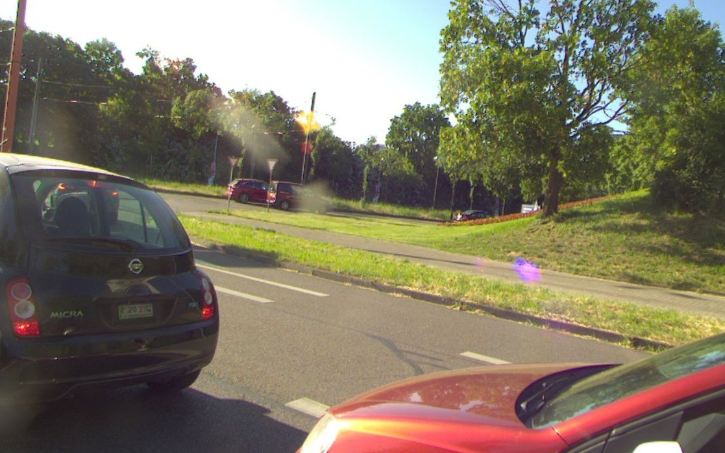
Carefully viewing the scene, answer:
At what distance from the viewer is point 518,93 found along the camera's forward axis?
63.3 feet

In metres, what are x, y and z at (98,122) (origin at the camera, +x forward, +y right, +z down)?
(69.35, -28.02, -10.75)

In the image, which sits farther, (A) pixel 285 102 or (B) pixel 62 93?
(A) pixel 285 102

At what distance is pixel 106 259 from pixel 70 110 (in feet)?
226

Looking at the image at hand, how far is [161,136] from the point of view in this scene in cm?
7254

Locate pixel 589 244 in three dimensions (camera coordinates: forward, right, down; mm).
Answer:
(20007, 7196, 556)

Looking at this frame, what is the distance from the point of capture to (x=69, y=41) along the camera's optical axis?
73.8 m

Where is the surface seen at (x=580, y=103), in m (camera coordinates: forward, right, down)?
(20.07, 6.99, -3.79)

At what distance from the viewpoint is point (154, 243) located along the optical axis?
13.8 ft

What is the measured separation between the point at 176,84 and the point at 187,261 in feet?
245

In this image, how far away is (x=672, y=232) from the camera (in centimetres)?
1963

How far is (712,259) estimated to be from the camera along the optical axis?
17091 mm

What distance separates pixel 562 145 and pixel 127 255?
1759cm

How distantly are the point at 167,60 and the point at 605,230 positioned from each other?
6788 cm

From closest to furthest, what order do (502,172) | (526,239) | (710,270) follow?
(710,270), (526,239), (502,172)

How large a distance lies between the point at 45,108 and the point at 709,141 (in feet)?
200

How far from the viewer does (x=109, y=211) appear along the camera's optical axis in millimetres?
4113

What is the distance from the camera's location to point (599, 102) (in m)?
23.1

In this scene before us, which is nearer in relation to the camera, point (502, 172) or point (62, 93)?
point (502, 172)

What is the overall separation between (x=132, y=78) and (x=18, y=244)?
7822 centimetres

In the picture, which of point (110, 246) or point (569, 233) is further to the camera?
point (569, 233)

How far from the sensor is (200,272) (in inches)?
182

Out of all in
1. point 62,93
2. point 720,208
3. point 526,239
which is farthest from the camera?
point 62,93
